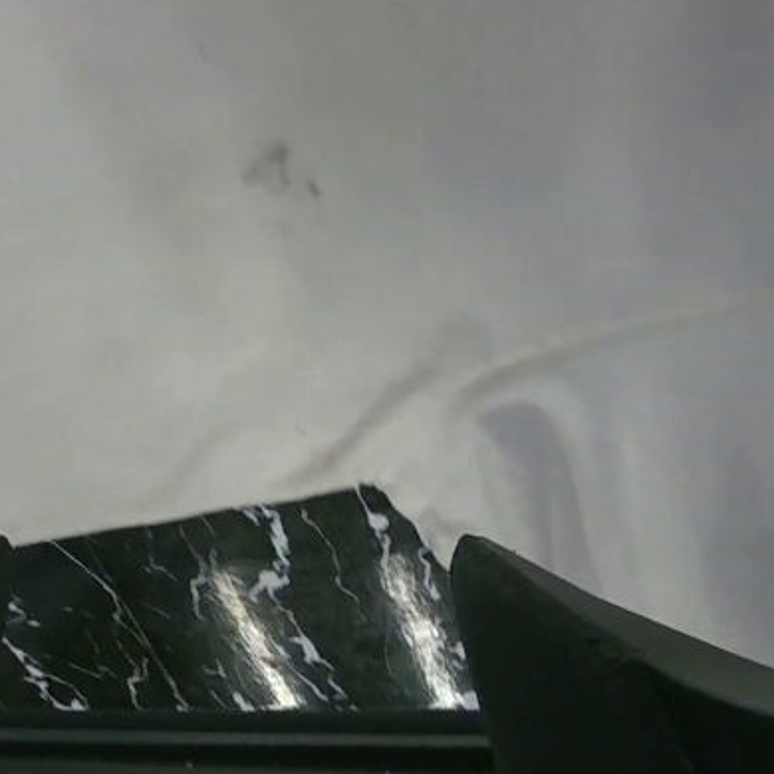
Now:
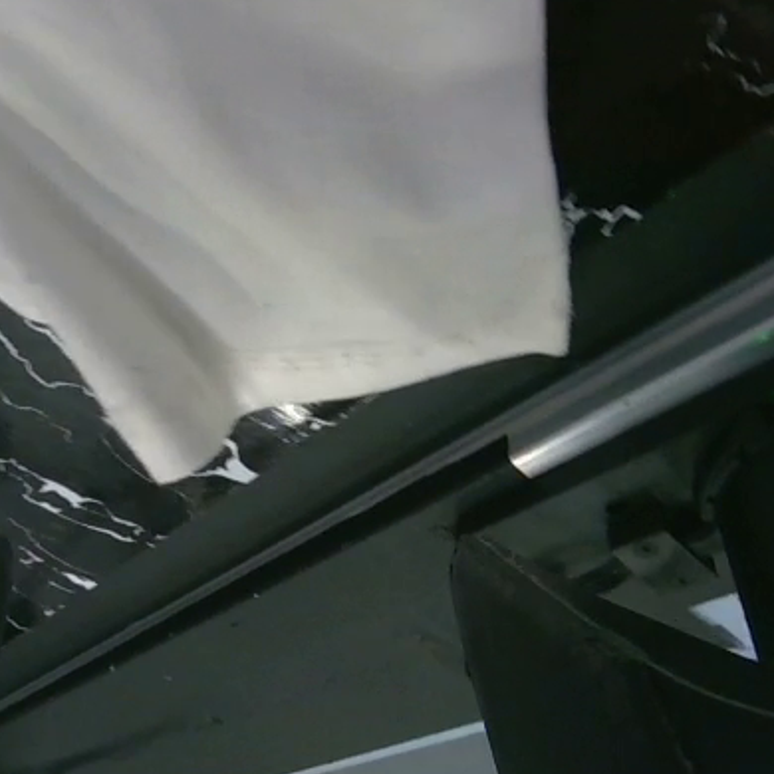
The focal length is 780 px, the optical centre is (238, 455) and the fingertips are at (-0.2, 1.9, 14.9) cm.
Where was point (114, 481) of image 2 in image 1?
[361, 661]
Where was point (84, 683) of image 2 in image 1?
[145, 763]
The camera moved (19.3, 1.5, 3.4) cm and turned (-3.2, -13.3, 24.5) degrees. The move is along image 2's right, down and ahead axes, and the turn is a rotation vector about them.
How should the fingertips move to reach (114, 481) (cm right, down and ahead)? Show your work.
Match in image 1: (361, 661)
Lens distortion: small
With the camera's turn undone = (361, 661) rotated by (3.2, 13.3, -24.5) degrees = (622, 517)
Disparity in x = 622 - 114 = 508 px
Pixels from centre = 622 - 238 = 384 px
Depth = (focal length * move right - pixels from centre * move ahead) / disparity = (780 * 19.3 - 384 * 3.4) / 508 = (15054 - 1305.6) / 508 = 13748.4 / 508 = 27.1 cm
Right of the camera = (x - centre x) * depth / focal length = (114 - 238) * 27.1 / 780 = -4.3 cm
Down from the camera = (y - centre y) * depth / focal length = (481 - 455) * 27.1 / 780 = 0.9 cm
From the fingertips = (right, down, depth) - fingertips = (-4.3, 0.9, 27.1) - (-0.2, 1.9, 14.9) = (-4.1, -1.0, 12.2) cm
Between the fingers? no
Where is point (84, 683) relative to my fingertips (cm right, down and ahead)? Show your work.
Match in image 1: (145, 763)
Lens distortion: small
With the camera's turn undone = (145, 763) rotated by (3.2, 13.3, -24.5) degrees = (449, 692)
Disparity in x = 449 - 84 = 365 px
Pixels from centre = 449 - 238 = 211 px
Depth = (focal length * move right - pixels from centre * move ahead) / disparity = (780 * 19.3 - 211 * 3.4) / 365 = (15054 - 717.4) / 365 = 14336.6 / 365 = 39.3 cm
Right of the camera = (x - centre x) * depth / focal length = (84 - 238) * 39.3 / 780 = -7.8 cm
Down from the camera = (y - centre y) * depth / focal length = (683 - 455) * 39.3 / 780 = 11.5 cm
From the fingertips = (right, down, depth) - fingertips = (-7.8, 11.5, 39.3) - (-0.2, 1.9, 14.9) = (-7.6, 9.6, 24.4) cm
Between the fingers? no
